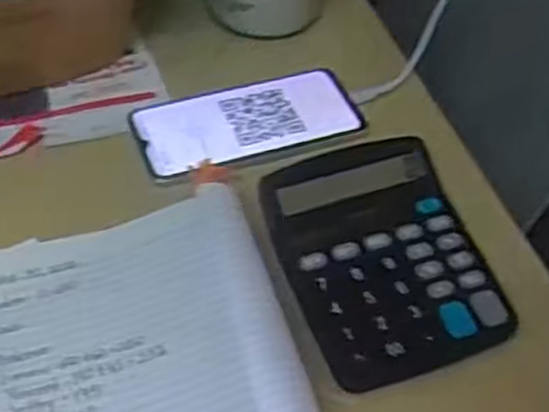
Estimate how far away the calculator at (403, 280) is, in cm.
46.6
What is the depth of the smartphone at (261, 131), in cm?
56.0
